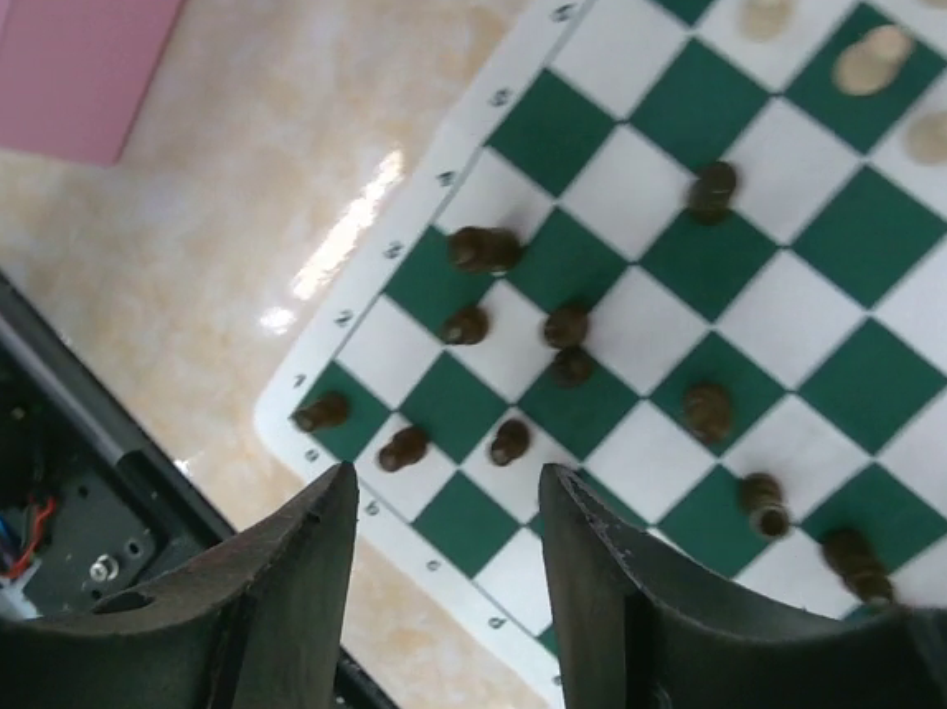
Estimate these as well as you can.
Which way should the camera turn, left or right, for the pink tray at (45, 70) to still be visible after whatever is at the centre of the current view has left the frame? Answer: Left
If a spotlight crossed the photo starting at the right edge, would it light the pink tray at (45, 70) after or before lighting the centre? Answer: After
